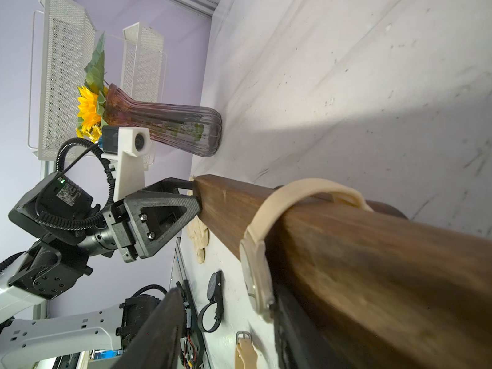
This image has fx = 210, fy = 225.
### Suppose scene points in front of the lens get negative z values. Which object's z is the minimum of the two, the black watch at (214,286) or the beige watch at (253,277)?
the black watch

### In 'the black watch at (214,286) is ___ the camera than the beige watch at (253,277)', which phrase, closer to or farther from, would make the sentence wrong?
closer to

